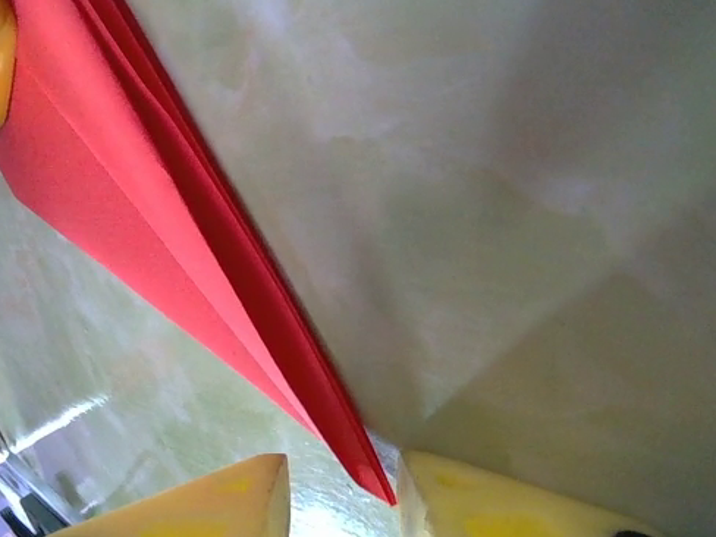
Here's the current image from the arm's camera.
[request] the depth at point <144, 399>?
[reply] 168 mm
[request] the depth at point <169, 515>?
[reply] 71 mm
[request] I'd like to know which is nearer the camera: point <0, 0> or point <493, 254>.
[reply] point <493, 254>
